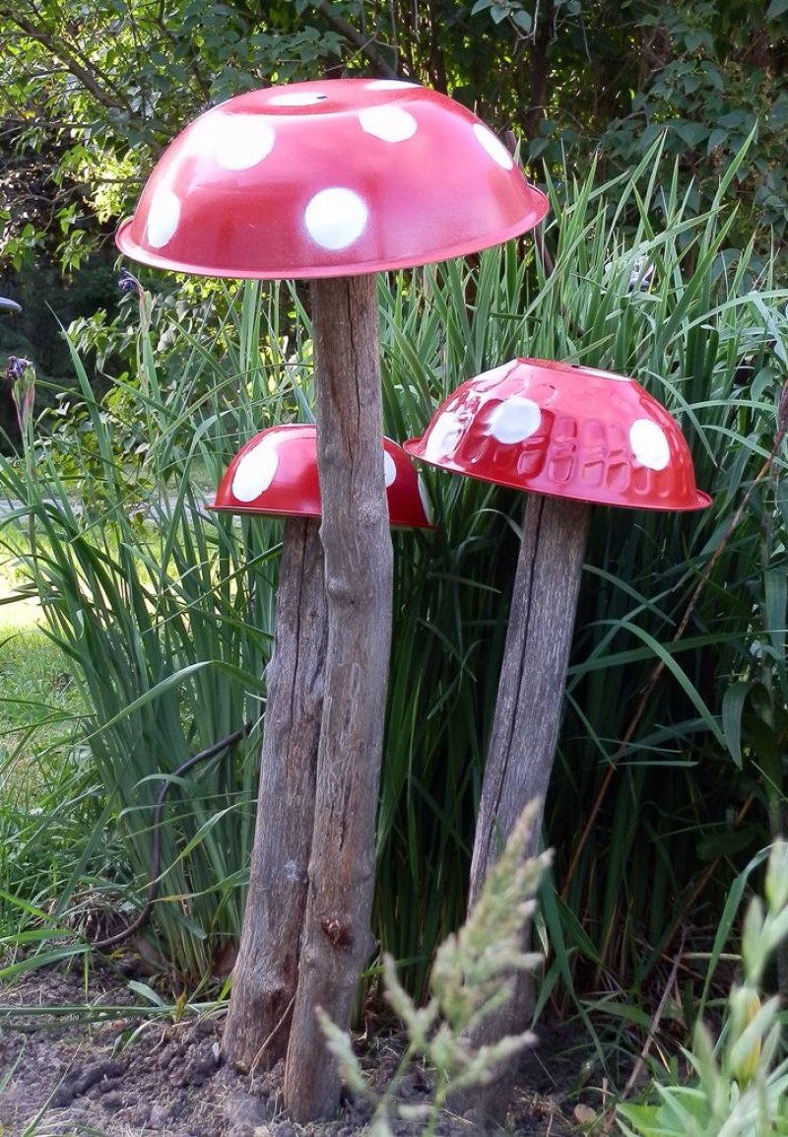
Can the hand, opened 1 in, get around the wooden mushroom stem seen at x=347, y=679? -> No.
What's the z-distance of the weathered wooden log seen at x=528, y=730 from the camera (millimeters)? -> 1651
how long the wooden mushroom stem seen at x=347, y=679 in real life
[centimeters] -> 77.1
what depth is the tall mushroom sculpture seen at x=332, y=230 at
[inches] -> 53.6
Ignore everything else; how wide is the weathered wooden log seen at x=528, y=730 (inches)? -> 2.4
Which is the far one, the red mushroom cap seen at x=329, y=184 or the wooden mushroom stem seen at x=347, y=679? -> wooden mushroom stem
